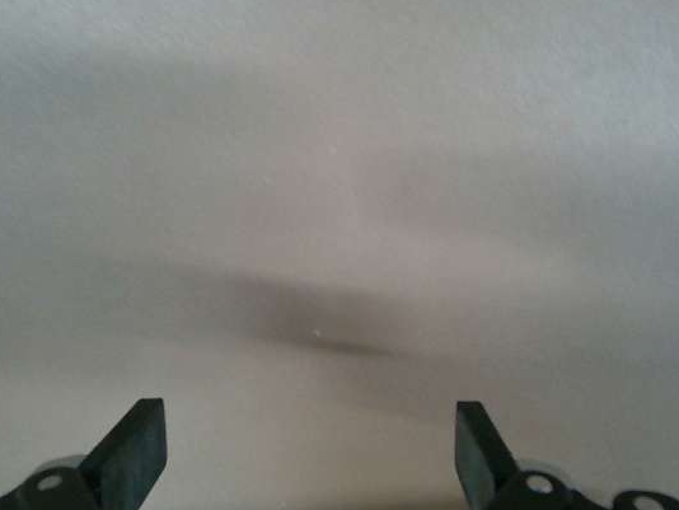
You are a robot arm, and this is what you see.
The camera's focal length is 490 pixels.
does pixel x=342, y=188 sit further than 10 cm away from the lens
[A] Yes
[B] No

[A] Yes

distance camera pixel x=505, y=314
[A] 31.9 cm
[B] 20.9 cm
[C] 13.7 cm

[B] 20.9 cm

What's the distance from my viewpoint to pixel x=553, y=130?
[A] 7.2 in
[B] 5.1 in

[A] 7.2 in

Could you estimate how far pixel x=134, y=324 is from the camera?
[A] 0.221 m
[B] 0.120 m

[A] 0.221 m

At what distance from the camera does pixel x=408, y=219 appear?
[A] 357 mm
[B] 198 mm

[B] 198 mm

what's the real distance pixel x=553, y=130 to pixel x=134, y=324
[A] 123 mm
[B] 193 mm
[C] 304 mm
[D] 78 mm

[B] 193 mm

